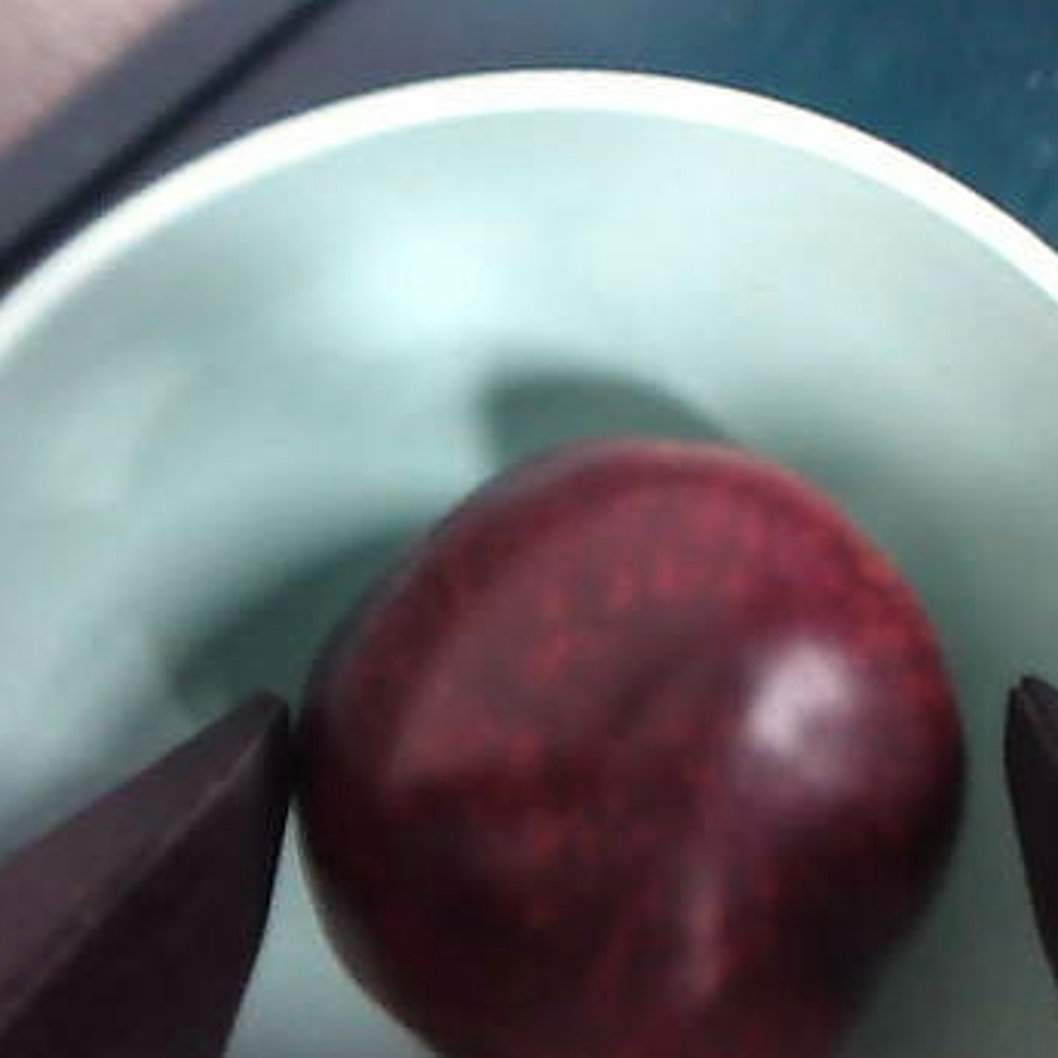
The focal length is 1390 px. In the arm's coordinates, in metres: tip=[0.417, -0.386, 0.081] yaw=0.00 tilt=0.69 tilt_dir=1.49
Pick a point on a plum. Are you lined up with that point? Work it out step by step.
Plum: pixel (633, 777)
Going straight down, the gripper lands at: (666, 726)
Offset right in the image ~ -0.004 m
Offset up in the image ~ -0.006 m
Image right, in the arm's axes = (cos(yaw), sin(yaw)) = (cos(0.00), sin(0.00)) = (1.000, 0.000)
Image up, in the arm's axes = (-sin(yaw), cos(yaw)) = (0.000, 1.000)
Move = offset right * image right + offset up * image up = -0.004 * (1.000, 0.000) + (-0.006) * (0.000, 1.000) = (-0.004, -0.006) m
Goal = tip + move = (0.417, -0.386) + (-0.004, -0.006) = (0.413, -0.392) m
Distance to move = sqrt((-0.004)**2 + (-0.006)**2) = 0.007 m
Lined up (within 0.02 m)? 0.007 < 0.02, so yes
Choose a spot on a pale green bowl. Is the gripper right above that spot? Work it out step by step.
Pale green bowl: pixel (139, 449)
Going straight down, the gripper lands at: (666, 726)
Offset right in the image ~ -0.050 m
Offset up in the image ~ 0.026 m
Image right, in the arm's axes = (cos(yaw), sin(yaw)) = (cos(0.00), sin(0.00)) = (1.000, 0.000)
Image up, in the arm's axes = (-sin(yaw), cos(yaw)) = (0.000, 1.000)
Move = offset right * image right + offset up * image up = -0.050 * (1.000, 0.000) + 0.026 * (0.000, 1.000) = (-0.050, 0.026) m
Goal = tip + move = (0.417, -0.386) + (-0.050, 0.026) = (0.367, -0.360) m
Distance to move = sqrt((-0.050)**2 + 0.026**2) = 0.056 m
Lined up (within 0.02 m)? 0.056 >= 0.02, so no
